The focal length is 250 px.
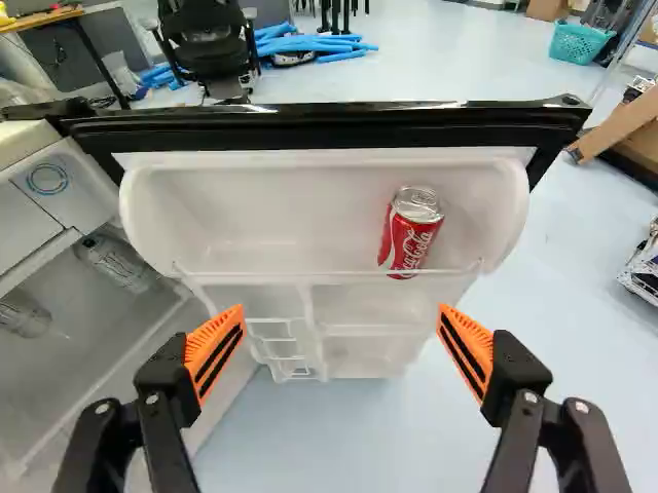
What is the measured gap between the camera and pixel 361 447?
2.267ft

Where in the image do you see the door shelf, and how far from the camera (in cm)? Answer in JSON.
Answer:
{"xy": [257, 220], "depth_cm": 30.4}

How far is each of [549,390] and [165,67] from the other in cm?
366.4

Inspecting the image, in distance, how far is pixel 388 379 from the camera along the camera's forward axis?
2.598 feet

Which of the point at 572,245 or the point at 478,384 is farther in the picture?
the point at 572,245

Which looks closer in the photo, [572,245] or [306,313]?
[306,313]

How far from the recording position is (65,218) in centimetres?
31.9

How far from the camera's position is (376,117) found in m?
0.212

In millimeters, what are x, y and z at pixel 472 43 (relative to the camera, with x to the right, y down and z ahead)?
(1724, -2767, 3125)

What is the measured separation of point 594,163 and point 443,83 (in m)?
1.472

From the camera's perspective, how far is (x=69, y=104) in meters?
0.209

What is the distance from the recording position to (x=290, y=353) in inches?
21.43

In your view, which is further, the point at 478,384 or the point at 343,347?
the point at 343,347

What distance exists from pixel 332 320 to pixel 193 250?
0.245 m

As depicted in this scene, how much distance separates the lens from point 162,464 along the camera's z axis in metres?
0.081

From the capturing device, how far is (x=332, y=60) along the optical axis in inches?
108.82

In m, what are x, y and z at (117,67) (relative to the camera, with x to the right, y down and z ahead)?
(-1.904, -1.622, 2.024)

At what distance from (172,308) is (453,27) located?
5229 mm
